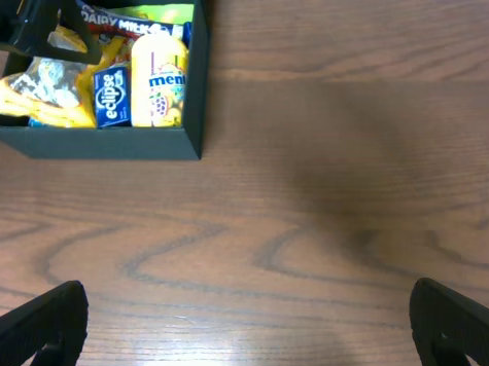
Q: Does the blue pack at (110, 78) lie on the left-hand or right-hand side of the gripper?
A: left
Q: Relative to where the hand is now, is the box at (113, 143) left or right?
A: left
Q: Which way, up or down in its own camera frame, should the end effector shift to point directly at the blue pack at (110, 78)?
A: up
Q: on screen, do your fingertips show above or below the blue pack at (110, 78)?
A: below
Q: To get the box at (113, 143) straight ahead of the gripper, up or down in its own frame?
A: down
